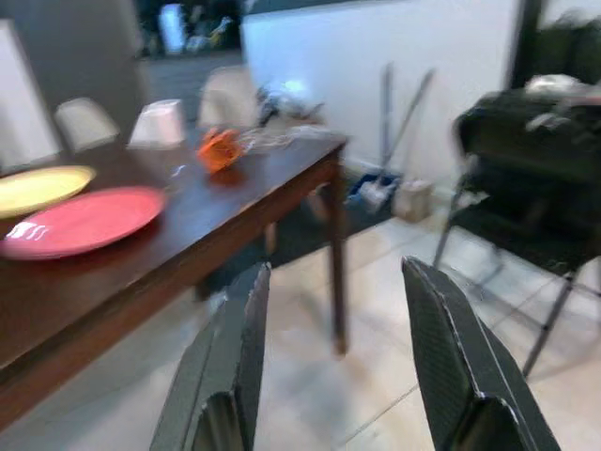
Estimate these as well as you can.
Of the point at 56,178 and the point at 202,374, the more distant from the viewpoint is the point at 56,178.
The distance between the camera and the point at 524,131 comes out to 0.986 metres.
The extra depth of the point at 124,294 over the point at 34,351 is 0.076 metres.
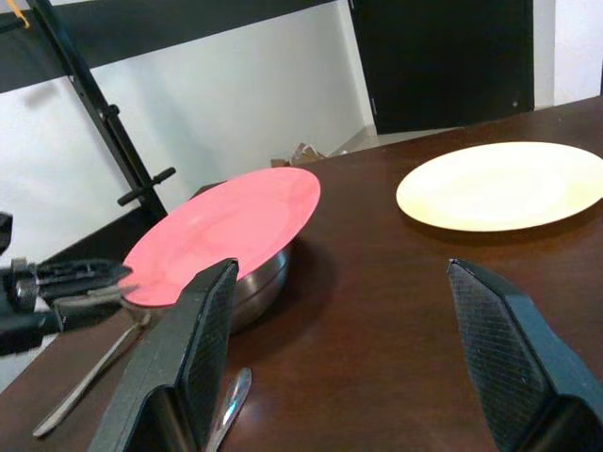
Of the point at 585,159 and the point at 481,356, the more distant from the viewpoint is the point at 585,159.
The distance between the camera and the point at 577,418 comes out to 0.063 metres.
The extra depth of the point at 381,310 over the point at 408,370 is 0.059 metres.
